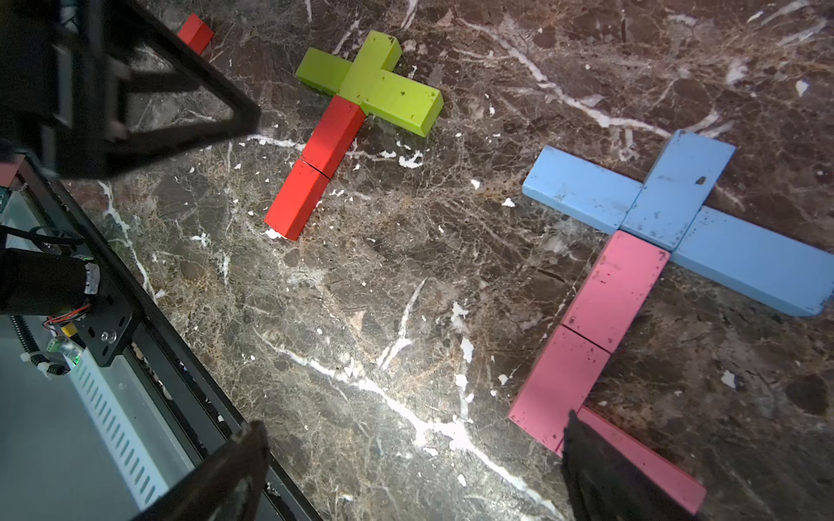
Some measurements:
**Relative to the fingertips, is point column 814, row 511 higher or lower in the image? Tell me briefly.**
Point column 814, row 511 is lower in the image.

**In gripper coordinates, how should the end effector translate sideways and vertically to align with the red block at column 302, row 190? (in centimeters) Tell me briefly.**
Shift 9.7 cm to the left and 3.1 cm up.

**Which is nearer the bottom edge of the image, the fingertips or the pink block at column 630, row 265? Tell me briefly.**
The fingertips are nearer the bottom of the image than the pink block at column 630, row 265.

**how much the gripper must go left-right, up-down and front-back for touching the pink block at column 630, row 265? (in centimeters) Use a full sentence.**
To bring the fingertips to the pink block at column 630, row 265, the gripper must move 12.1 cm to the right, 1.6 cm up and 8.6 cm forward.

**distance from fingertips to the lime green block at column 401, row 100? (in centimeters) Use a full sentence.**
Measured at the fingertips, my distance to the lime green block at column 401, row 100 is 22.2 cm.

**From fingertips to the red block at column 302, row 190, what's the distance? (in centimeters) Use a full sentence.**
From the fingertips, the distance to the red block at column 302, row 190 comes to 21.5 cm.

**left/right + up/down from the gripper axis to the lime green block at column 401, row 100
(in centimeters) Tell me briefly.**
Go 1.1 cm to the left and 9.5 cm up.

